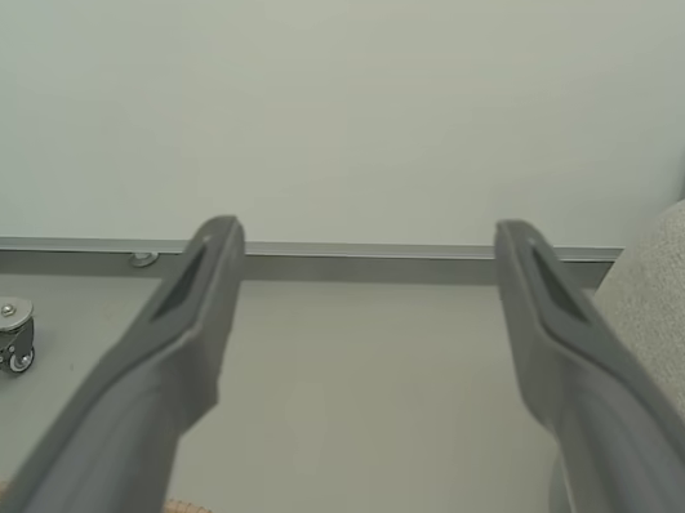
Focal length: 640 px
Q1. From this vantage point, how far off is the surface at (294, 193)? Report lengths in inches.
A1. about 28.2 inches

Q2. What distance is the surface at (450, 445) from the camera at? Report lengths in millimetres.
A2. about 634 millimetres

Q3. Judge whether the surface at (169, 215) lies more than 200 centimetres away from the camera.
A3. no

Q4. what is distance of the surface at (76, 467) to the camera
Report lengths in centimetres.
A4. about 6.8 centimetres

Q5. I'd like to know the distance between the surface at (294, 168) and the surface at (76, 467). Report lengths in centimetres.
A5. about 63.5 centimetres

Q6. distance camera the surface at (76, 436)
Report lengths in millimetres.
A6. about 72 millimetres

